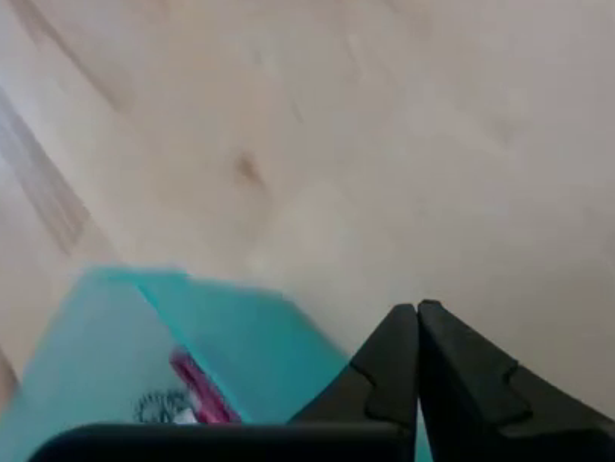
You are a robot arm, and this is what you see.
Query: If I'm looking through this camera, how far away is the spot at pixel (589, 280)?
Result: ~5.2 inches
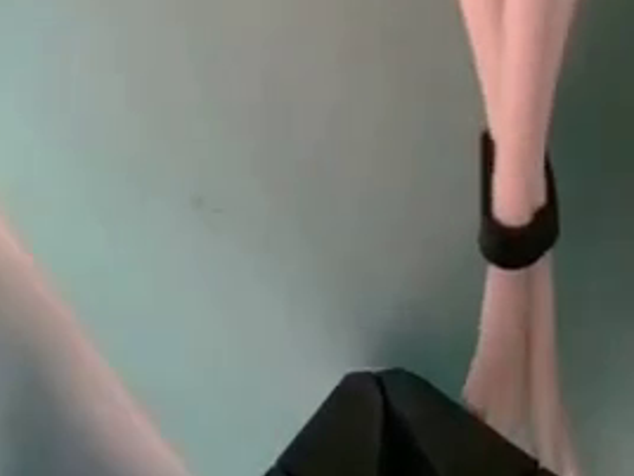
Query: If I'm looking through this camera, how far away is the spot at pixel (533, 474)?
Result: ~2.8 inches
